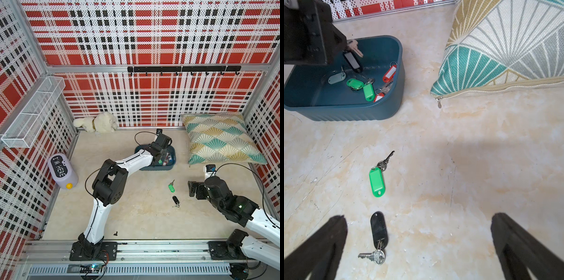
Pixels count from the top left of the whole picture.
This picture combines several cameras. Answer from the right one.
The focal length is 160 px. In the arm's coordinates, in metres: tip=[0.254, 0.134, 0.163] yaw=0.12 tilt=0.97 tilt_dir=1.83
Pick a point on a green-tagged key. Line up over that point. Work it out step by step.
Green-tagged key: at (377, 181)
Going straight down, the gripper lands at: (439, 227)
Offset right in the picture ≈ -0.102 m
Offset up in the picture ≈ 0.064 m
Picture right, in the arm's axes = (cos(yaw), sin(yaw)) = (cos(0.12), sin(0.12)) = (0.993, 0.120)
Picture up, in the arm's axes = (-sin(yaw), cos(yaw)) = (-0.120, 0.993)
Move = offset right · picture right + offset up · picture up = -0.102 · (0.993, 0.120) + 0.064 · (-0.120, 0.993) = (-0.109, 0.051) m
Goal = tip + move = (0.254, 0.134) + (-0.109, 0.051) = (0.145, 0.185) m
Length of the move = √((-0.109)² + 0.051²) = 0.120 m
Lined up before moving (within 0.02 m)? 0.120 ≥ 0.02, so no
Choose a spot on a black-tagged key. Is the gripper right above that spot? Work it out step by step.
Black-tagged key: at (352, 60)
Going straight down, the gripper lands at: (439, 227)
Offset right in the picture ≈ -0.157 m
Offset up in the picture ≈ 0.281 m
Picture right, in the arm's axes = (cos(yaw), sin(yaw)) = (cos(0.12), sin(0.12)) = (0.993, 0.120)
Picture up, in the arm's axes = (-sin(yaw), cos(yaw)) = (-0.120, 0.993)
Move = offset right · picture right + offset up · picture up = -0.157 · (0.993, 0.120) + 0.281 · (-0.120, 0.993) = (-0.190, 0.260) m
Goal = tip + move = (0.254, 0.134) + (-0.190, 0.260) = (0.064, 0.394) m
Length of the move = √((-0.190)² + 0.260²) = 0.322 m
Lined up (within 0.02 m)? 0.322 ≥ 0.02, so no
